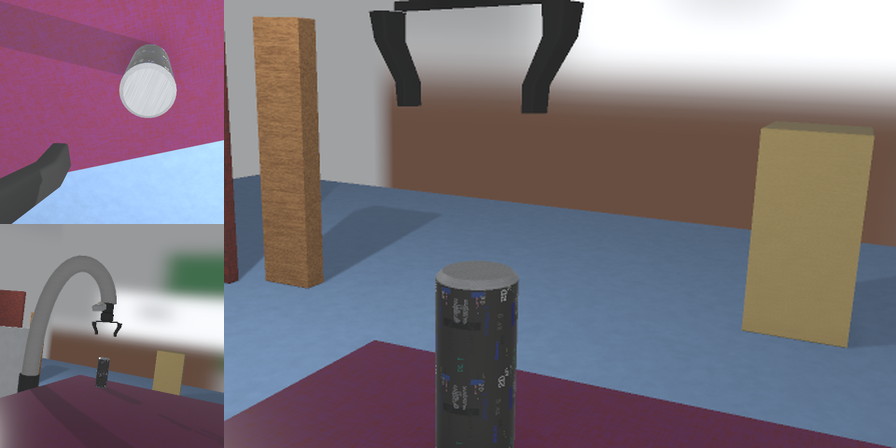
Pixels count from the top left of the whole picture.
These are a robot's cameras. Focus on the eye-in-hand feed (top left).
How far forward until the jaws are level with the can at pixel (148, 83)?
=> Looking down the gripper's axis, the fingertips are behind the can at pixel (148, 83) by 4.0 in.
